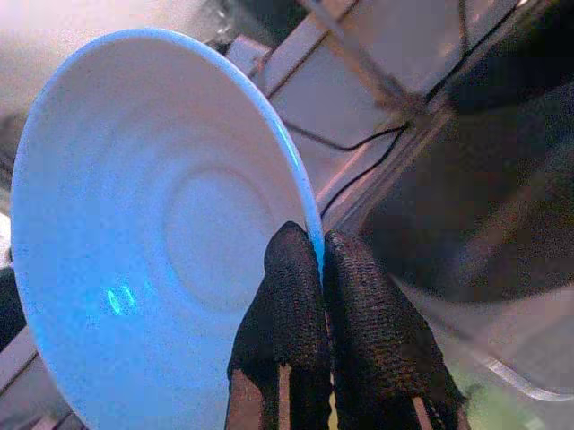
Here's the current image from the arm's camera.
**Using depth, how far is point x=74, y=232 from the pale blue plate at x=153, y=252 in metres?**
0.038 m.

**How distant is point x=16, y=278 from point x=166, y=293 in metres?**
0.065 m.

**Checking: how far is point x=348, y=54 from my camera right now in metres?**
0.533 m.

**How far apart, point to point, are point x=43, y=200 and point x=242, y=269 in metres?**
0.096 m.

